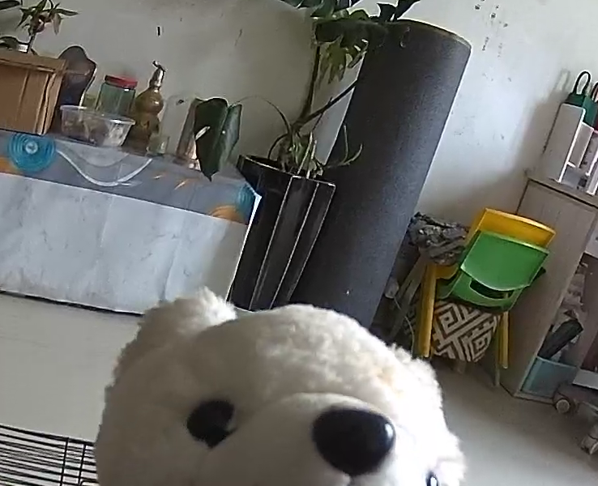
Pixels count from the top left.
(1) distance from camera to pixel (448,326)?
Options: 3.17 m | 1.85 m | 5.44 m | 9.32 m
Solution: 1.85 m
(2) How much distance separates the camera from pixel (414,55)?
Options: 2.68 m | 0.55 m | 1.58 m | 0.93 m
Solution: 1.58 m
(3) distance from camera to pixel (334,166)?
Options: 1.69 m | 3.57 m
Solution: 1.69 m
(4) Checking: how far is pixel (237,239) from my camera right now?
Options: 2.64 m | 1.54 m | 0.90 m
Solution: 1.54 m
